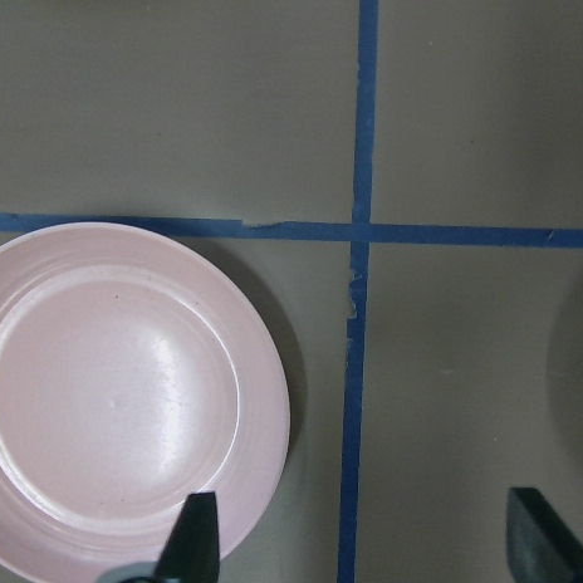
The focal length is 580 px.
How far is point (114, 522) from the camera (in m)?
0.337
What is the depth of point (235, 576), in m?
0.342
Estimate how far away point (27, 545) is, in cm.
33.0
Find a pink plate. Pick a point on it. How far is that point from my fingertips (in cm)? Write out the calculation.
Where the fingertips would meet: at (360, 512), depth ≈ 16.0 cm
Pink plate: at (101, 382), depth ≈ 32.9 cm
Forward = object depth − fingertip depth = 32.9 − 16.0 = 16.9 cm
Right of the fingertips ≈ -13.3 cm
Down from the fingertips ≈ -1.3 cm
Straight-line distance = √(forward² + right² + down²) = √(16.9² + (-13.3)² + (-1.3)²) = 21.5 cm
